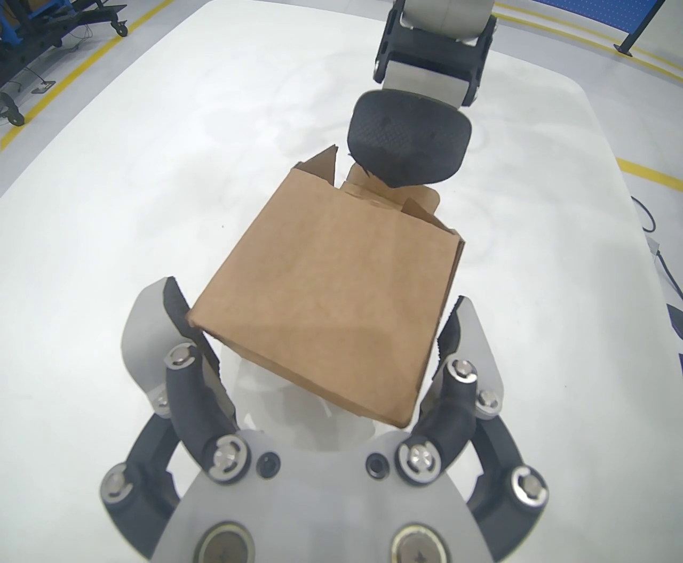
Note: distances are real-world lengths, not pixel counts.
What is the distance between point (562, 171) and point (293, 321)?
337 millimetres

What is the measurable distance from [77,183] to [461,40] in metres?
0.297

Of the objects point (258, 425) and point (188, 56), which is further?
point (188, 56)

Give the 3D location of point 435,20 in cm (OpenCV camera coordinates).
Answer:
(4.9, -12.0, 10.6)

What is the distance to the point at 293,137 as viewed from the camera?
242 mm

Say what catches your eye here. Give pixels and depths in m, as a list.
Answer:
- carton (325, 299): 0.089 m

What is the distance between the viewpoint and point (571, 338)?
0.588ft

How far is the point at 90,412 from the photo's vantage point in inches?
5.46

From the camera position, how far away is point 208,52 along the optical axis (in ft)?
0.980

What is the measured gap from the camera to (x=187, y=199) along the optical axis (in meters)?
0.206

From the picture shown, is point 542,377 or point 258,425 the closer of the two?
point 258,425

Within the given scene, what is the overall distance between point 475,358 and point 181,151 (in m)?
0.275

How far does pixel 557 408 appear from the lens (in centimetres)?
15.8

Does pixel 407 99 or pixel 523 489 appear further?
pixel 407 99

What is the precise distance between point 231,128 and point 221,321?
23.7 cm

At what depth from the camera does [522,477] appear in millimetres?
61

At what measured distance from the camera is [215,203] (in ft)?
0.674

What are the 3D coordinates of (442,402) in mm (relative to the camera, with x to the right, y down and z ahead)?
(34, 34, 73)
